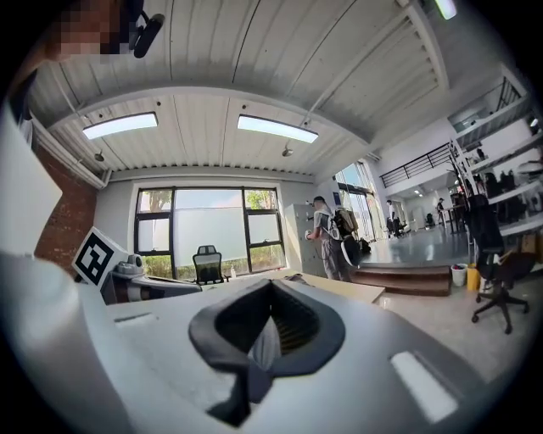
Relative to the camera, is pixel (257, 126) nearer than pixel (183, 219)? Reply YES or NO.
YES
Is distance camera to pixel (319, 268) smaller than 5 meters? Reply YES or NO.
YES
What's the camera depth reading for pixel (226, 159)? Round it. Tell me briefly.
Looks like 2.5 meters.
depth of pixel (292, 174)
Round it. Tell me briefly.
Around 3.4 meters.
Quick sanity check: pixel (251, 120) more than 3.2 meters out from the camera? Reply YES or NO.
NO
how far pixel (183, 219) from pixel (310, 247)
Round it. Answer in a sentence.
My estimate is 2.9 meters.
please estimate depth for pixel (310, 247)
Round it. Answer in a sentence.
Its depth is about 2.7 meters.
